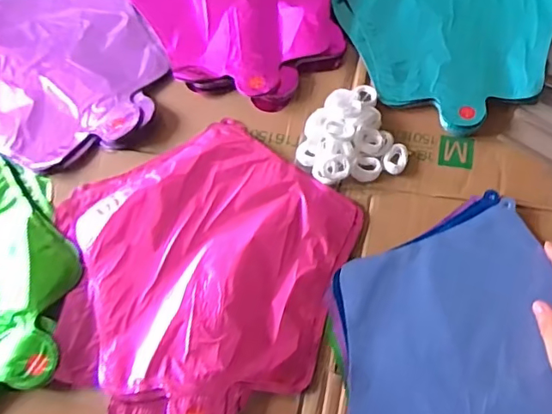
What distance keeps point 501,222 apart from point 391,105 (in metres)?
0.160

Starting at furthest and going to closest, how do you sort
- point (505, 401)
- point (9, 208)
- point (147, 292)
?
point (9, 208) > point (147, 292) > point (505, 401)

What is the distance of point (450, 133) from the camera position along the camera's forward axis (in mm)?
482

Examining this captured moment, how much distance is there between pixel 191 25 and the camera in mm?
580

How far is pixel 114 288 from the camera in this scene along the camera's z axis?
495 millimetres

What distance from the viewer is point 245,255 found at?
18.64 inches

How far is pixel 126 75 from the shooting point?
1.880 feet

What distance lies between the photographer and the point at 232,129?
0.526 m

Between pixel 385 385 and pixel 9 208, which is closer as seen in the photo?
pixel 385 385

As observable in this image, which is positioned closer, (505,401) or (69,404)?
(505,401)

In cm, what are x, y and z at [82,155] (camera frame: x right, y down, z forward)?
(-17.9, -5.1, 55.2)

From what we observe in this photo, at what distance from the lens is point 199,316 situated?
0.462 meters

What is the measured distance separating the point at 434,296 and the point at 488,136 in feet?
0.554

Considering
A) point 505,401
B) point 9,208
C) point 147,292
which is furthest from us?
point 9,208

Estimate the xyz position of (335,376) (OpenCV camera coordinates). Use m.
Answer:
(0.053, 0.141, 0.437)

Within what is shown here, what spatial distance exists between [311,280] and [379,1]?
0.318m

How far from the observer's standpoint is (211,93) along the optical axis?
21.67 inches

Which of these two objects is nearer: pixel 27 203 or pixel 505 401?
pixel 505 401

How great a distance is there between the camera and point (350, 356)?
43.6 cm

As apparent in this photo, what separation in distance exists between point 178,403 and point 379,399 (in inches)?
6.29

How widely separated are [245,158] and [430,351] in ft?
0.804

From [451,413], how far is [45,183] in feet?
1.408

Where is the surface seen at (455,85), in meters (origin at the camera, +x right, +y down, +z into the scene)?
(0.181, -0.122, 0.486)
